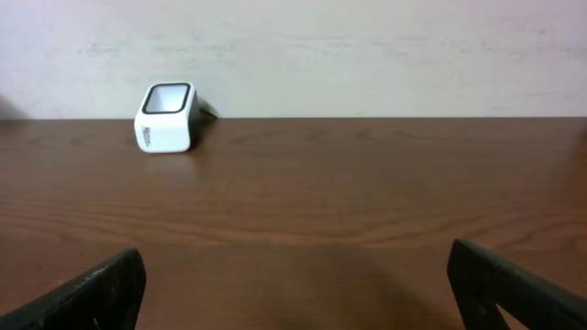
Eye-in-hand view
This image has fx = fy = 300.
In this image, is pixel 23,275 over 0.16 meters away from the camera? Yes
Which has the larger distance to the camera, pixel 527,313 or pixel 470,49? pixel 470,49
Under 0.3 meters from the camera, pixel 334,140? No
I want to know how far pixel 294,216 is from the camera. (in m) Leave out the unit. 0.357
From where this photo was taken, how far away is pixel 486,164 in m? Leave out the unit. 0.439
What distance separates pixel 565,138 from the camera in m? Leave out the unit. 0.498
